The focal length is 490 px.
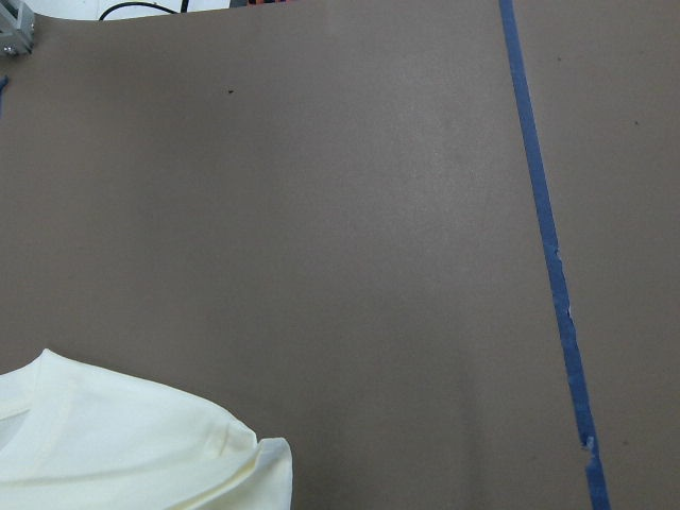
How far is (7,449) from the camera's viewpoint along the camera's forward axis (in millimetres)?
303

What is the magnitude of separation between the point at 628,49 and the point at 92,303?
16.72 inches

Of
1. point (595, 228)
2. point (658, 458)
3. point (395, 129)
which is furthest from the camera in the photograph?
point (395, 129)

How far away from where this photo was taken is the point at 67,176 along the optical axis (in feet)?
1.181

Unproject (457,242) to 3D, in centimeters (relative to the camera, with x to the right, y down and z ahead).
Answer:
(7.8, -0.7, 32.9)

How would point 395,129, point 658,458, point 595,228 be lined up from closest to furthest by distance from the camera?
point 658,458
point 595,228
point 395,129

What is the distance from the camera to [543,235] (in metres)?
0.327

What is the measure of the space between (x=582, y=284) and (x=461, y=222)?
0.282 feet

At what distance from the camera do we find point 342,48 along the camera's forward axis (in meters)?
0.379

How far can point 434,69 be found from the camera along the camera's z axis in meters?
0.369

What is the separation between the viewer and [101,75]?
38.4 centimetres

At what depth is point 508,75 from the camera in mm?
363

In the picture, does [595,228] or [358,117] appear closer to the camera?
[595,228]

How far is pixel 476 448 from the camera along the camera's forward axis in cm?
29.2

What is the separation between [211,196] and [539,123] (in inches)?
9.41

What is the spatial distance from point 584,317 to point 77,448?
0.326 meters

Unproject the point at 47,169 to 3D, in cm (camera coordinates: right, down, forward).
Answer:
(-21.8, -6.2, 36.3)

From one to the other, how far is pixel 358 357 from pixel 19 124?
312 millimetres

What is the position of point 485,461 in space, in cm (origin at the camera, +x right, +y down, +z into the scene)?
(8.5, 12.3, 29.0)

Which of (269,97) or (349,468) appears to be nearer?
(349,468)

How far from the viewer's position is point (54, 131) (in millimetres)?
372

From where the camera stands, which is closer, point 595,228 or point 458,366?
point 458,366

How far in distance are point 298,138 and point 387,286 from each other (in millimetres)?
127
